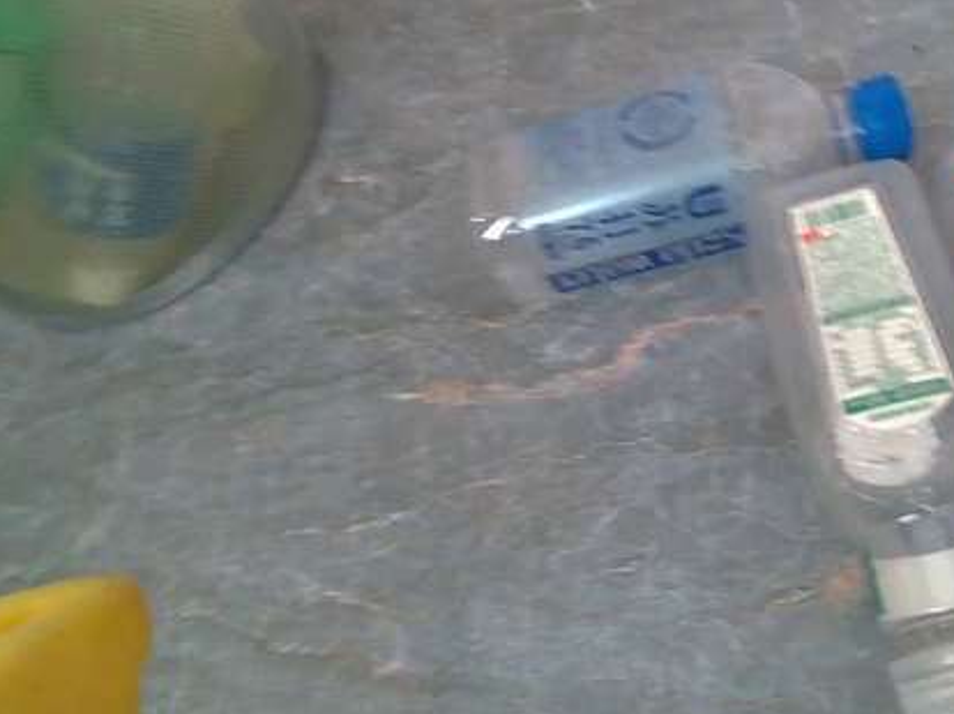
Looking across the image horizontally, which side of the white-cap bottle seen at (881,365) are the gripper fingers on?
left
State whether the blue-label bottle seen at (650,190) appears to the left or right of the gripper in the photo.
right
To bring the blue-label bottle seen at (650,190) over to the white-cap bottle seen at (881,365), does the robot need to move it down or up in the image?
down
